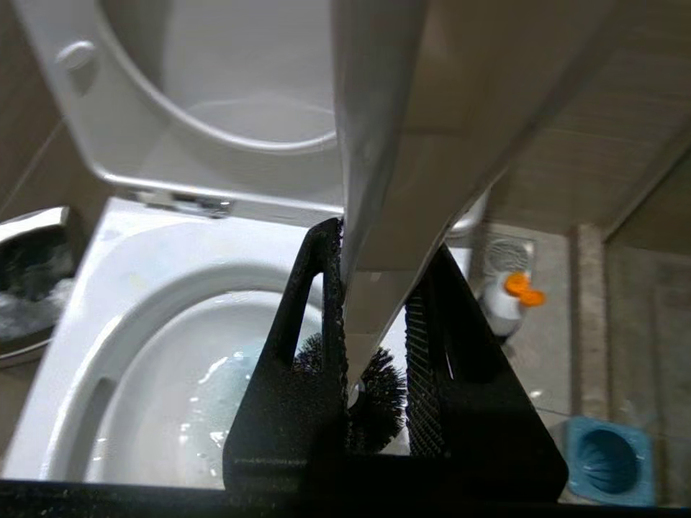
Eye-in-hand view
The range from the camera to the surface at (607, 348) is 0.80 meters.
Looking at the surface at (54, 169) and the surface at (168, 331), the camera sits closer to the surface at (168, 331).
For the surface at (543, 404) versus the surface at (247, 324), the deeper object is the surface at (543, 404).
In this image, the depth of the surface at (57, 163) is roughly 0.79 meters.
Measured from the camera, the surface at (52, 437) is 0.40 meters away.
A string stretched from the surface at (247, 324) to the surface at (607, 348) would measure 0.62 meters.
